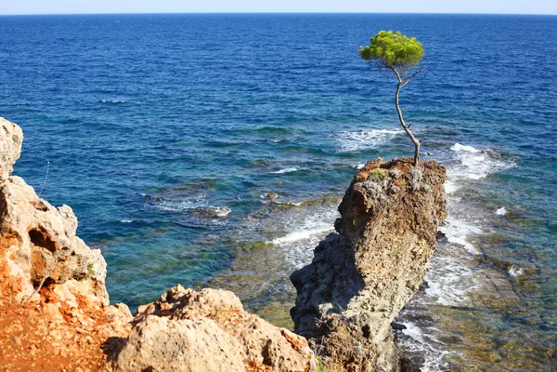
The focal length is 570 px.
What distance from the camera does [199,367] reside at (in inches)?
579

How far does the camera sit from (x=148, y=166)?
202ft

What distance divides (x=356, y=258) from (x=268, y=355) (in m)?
11.1

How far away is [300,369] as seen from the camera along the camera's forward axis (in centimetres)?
1711

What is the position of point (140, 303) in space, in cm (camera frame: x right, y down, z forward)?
(-883, 752, 3681)

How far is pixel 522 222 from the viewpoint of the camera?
1885 inches

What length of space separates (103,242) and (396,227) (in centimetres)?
2596

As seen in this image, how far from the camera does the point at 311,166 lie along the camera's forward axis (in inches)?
2397

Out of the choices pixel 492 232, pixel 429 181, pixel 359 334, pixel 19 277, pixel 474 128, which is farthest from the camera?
pixel 474 128

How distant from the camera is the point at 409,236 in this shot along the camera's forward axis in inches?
1131

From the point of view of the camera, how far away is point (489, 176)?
57719 millimetres

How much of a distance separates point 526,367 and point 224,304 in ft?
67.0

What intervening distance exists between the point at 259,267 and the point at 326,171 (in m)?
20.5

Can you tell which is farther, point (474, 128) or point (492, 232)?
point (474, 128)

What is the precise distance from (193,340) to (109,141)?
59429 mm

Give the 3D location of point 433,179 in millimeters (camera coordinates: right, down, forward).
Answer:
(7906, -309, 29406)

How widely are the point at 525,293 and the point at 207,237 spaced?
23408 mm

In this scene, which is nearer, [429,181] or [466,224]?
[429,181]

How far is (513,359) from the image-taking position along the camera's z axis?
31297 mm

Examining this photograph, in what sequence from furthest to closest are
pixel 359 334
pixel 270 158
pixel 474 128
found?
pixel 474 128
pixel 270 158
pixel 359 334

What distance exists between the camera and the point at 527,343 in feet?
108

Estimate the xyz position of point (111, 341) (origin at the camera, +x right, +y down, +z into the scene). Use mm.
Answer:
(-4696, 4382, 16203)
